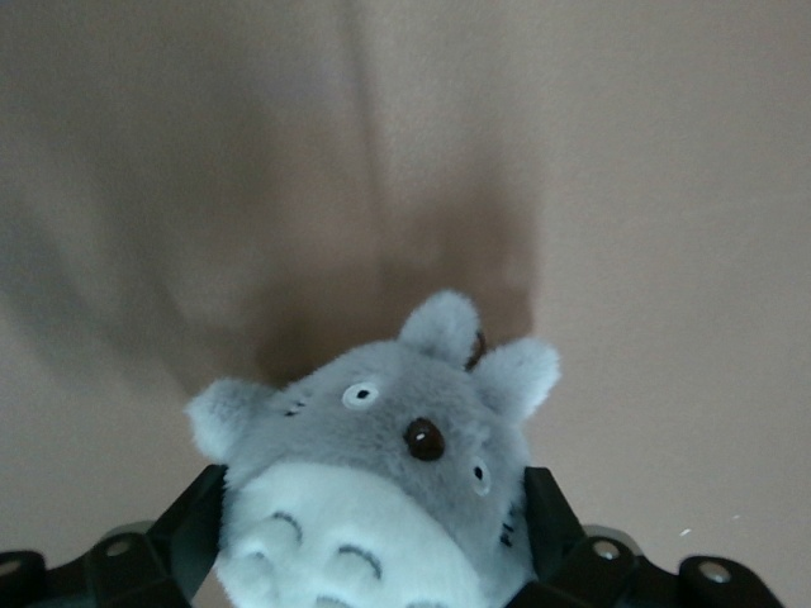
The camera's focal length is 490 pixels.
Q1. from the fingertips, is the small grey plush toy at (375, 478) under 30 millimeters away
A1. No.

